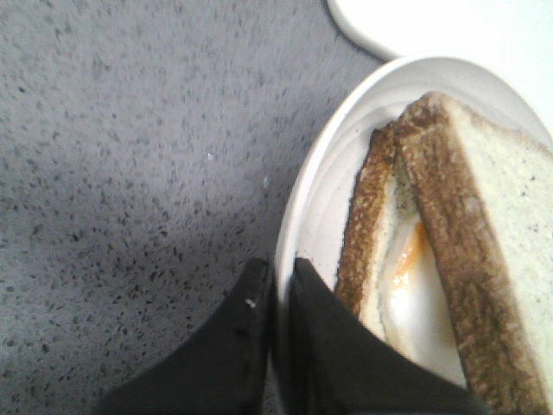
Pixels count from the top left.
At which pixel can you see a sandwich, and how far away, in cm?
column 432, row 260, 16.8 cm
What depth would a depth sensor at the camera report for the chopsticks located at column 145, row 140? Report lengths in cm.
no chopsticks in view
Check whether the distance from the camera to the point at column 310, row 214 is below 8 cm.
no
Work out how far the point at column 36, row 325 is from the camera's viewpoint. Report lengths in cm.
14.9
